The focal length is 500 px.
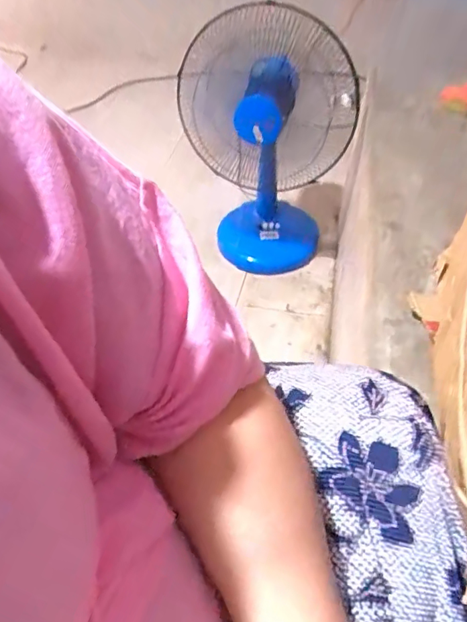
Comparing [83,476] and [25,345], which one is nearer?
[25,345]

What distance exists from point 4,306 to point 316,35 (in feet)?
3.194

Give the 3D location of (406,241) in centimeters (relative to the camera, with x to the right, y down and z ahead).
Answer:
(25.4, -10.2, 73.4)

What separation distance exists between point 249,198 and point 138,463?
1270mm

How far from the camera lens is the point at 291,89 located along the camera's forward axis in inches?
42.52

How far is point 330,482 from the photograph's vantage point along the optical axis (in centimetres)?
32.3

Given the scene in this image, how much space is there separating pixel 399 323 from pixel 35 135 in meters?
0.522

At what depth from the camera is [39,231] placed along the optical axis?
0.186 meters

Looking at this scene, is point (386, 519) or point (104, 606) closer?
point (104, 606)

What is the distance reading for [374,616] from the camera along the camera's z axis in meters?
0.296

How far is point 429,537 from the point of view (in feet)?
1.066

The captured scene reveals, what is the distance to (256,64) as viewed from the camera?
1.160 meters

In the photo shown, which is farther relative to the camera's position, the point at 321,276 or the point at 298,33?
the point at 321,276

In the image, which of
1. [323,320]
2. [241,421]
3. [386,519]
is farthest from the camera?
[323,320]

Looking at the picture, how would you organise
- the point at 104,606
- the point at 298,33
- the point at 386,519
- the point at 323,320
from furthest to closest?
the point at 323,320 → the point at 298,33 → the point at 386,519 → the point at 104,606

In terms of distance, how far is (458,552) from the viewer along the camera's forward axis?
33.6 centimetres

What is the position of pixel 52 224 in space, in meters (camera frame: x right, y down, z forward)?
(-0.069, -0.033, 0.188)

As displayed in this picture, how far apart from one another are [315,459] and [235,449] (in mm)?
84

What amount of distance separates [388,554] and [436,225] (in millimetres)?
876

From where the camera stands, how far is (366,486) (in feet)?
1.063

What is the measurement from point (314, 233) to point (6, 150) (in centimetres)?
118.5

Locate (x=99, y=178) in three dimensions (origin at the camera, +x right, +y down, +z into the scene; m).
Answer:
(-0.060, -0.059, 0.222)

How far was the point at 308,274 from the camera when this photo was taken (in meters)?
1.325
